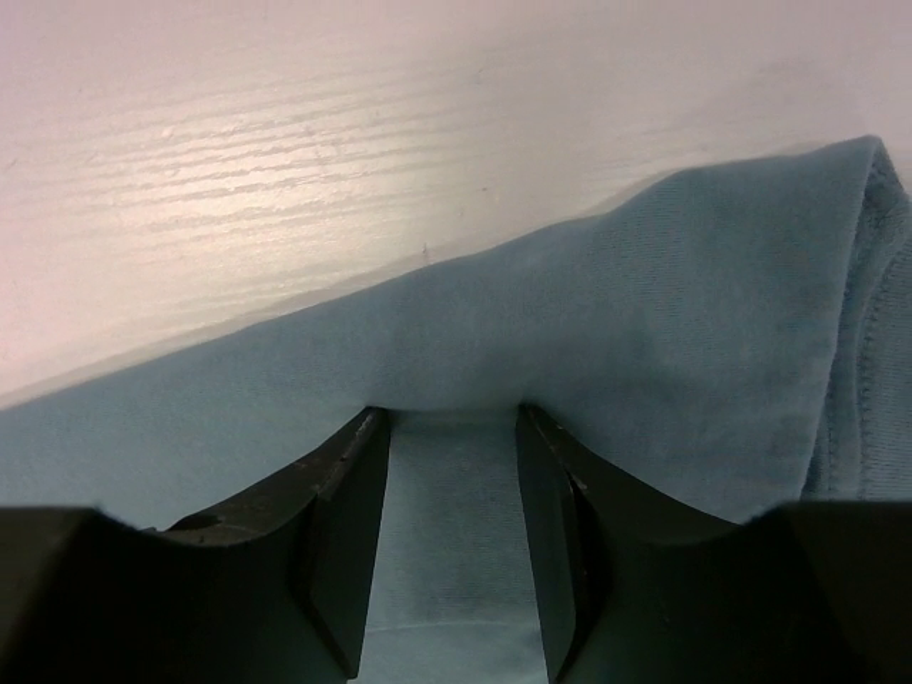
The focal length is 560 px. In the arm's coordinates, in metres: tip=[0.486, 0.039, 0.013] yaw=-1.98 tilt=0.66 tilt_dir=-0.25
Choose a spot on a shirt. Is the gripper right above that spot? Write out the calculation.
Shirt: at (641, 314)
Where the gripper would land: (455, 408)
Offset right in the image ≈ 0.048 m
Offset up in the image ≈ 0.027 m
Image right, in the arm's axes = (cos(yaw), sin(yaw)) = (cos(-1.98), sin(-1.98)) = (-0.398, -0.917)
Image up, in the arm's axes = (-sin(yaw), cos(yaw)) = (0.917, -0.398)
Move = offset right × image right + offset up × image up = 0.048 × (-0.398, -0.917) + 0.027 × (0.917, -0.398) = (0.006, -0.055) m
Goal = tip + move = (0.486, 0.039) + (0.006, -0.055) = (0.492, -0.016) m
Distance to move = √(0.006² + (-0.055)²) = 0.055 m
Lined up (within 0.02 m)? 0.055 ≥ 0.02, so no
